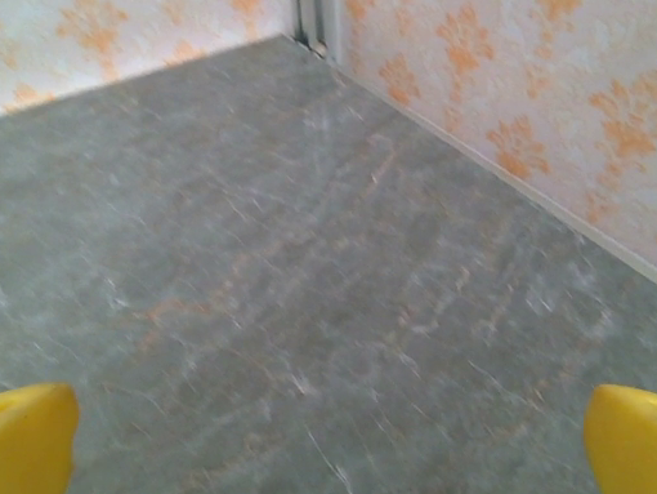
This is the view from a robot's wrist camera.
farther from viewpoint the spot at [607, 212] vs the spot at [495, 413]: The spot at [607, 212].
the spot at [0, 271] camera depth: 10.5 in.
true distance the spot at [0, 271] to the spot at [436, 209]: 9.4 in.
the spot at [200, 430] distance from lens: 7.9 in.
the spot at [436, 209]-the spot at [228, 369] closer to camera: The spot at [228, 369].
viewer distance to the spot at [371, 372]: 8.4 in.
